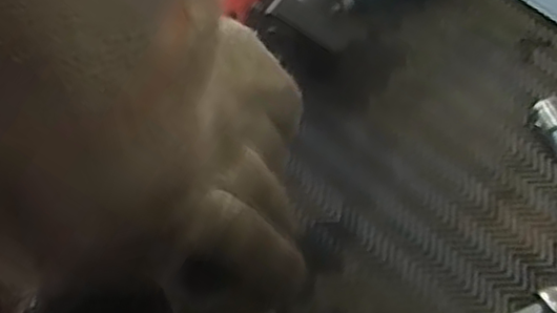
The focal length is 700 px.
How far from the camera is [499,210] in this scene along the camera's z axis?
448 mm

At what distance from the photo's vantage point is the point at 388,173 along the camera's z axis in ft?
1.50

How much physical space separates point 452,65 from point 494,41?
0.04 metres

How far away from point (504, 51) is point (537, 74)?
2.8 centimetres

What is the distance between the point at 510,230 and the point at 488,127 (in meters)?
0.08

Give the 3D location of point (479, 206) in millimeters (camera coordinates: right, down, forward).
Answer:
(123, 32, 449)

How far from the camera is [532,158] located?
47.2 cm

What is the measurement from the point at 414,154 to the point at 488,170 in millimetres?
46

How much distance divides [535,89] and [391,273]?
0.608 ft

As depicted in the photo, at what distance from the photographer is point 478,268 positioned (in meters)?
0.42

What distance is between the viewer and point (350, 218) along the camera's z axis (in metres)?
0.43

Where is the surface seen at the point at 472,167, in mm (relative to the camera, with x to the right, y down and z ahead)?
(123, 8, 466)

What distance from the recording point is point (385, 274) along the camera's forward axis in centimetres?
41.8

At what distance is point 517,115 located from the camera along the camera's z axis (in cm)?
49.0

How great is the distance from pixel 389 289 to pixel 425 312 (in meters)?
0.02

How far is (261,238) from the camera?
0.27 meters

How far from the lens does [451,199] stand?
45.1 cm

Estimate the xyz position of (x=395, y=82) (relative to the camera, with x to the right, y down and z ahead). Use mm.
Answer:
(80, -51, 503)
